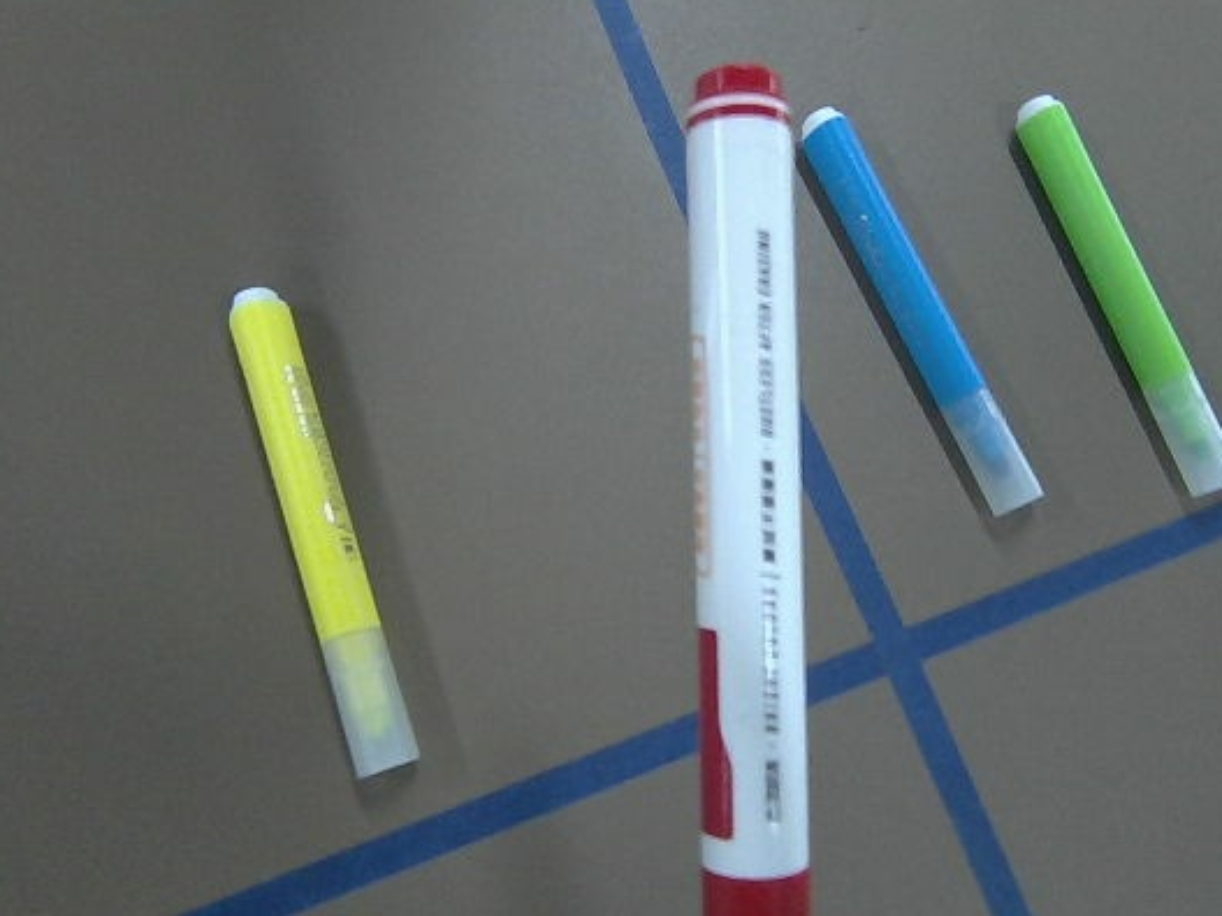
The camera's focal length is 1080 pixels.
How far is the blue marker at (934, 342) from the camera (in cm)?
34.5
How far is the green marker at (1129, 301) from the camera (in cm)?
35.2
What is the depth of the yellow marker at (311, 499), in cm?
30.7
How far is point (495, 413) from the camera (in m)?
0.320
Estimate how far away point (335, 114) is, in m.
0.342
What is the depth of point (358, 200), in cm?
33.5
